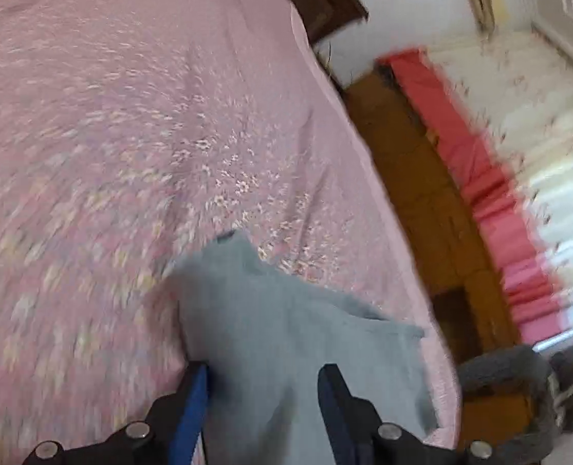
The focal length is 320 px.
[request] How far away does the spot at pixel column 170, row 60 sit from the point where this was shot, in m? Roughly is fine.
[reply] The depth is 0.30 m.
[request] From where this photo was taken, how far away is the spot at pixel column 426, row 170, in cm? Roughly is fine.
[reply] 200 cm or so.
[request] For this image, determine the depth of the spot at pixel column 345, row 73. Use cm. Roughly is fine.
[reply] Somewhere near 241 cm.
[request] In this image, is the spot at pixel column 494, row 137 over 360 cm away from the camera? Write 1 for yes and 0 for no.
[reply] 0
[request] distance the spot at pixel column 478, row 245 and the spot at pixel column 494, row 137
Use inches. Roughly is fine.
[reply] I'd say 36 in.
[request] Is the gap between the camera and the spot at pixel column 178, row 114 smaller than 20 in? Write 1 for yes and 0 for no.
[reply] 1
